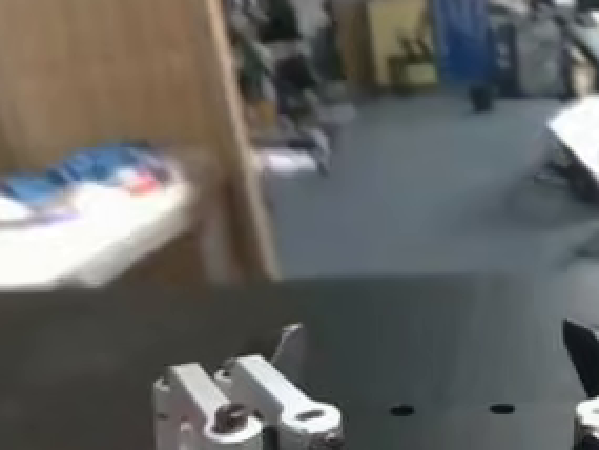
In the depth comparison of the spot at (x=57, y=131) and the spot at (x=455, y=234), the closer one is the spot at (x=57, y=131).
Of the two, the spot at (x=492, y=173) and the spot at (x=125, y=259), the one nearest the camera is the spot at (x=125, y=259).
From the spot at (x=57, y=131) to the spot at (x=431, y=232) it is 1.94 m.
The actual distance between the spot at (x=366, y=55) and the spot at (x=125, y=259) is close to 6.72 m.
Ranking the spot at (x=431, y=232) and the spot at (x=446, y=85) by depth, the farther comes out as the spot at (x=446, y=85).
